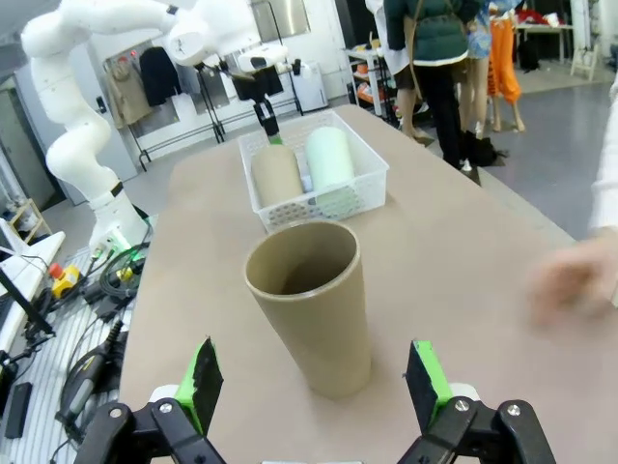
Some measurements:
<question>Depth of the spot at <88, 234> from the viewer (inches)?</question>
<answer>Roughly 110.9in.</answer>
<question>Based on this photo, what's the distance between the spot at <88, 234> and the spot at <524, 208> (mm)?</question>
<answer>Around 3463mm.</answer>
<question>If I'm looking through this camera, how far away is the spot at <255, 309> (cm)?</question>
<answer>44.5cm.</answer>
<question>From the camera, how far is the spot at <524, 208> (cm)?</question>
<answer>171.4cm, roughly.</answer>
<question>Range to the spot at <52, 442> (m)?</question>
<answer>0.463m or so.</answer>
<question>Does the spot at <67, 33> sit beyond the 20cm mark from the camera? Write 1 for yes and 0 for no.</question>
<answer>1</answer>
